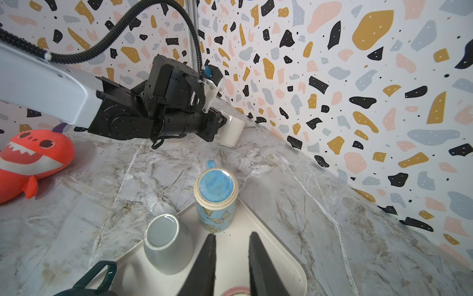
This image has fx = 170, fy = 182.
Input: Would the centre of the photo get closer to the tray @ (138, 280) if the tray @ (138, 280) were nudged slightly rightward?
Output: Yes.
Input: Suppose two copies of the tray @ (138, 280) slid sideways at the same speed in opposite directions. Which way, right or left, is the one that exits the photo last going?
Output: Right.
